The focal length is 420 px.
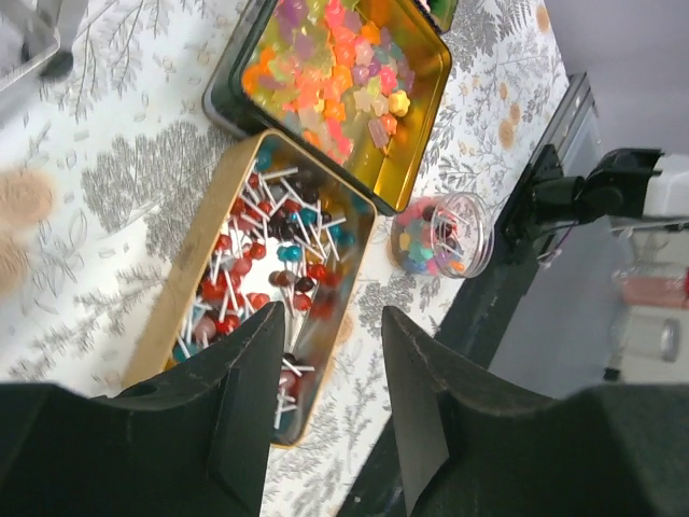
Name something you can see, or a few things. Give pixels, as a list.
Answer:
- small clear cup (444, 235)

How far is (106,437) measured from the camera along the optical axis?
4.1 centimetres

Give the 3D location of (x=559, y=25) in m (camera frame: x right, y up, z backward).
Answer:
(0.351, 0.372, -0.655)

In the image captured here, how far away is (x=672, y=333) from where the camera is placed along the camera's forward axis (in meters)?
0.812

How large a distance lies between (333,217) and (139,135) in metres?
0.153

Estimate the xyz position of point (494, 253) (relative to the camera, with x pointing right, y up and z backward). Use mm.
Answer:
(207, 11, -550)

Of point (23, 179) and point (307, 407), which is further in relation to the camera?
point (307, 407)

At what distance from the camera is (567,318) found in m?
0.711

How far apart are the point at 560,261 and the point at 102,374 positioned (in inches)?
26.31

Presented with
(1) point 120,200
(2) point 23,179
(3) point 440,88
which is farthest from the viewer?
(3) point 440,88

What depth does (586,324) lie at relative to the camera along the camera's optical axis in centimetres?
76.4

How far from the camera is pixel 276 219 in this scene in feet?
1.037

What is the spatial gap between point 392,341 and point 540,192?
1.809 ft

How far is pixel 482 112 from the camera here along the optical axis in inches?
20.45

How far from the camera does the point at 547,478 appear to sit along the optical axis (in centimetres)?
3.9

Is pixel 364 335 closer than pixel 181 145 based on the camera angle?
No

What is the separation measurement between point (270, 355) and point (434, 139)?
0.399 metres

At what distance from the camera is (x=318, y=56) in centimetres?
33.9
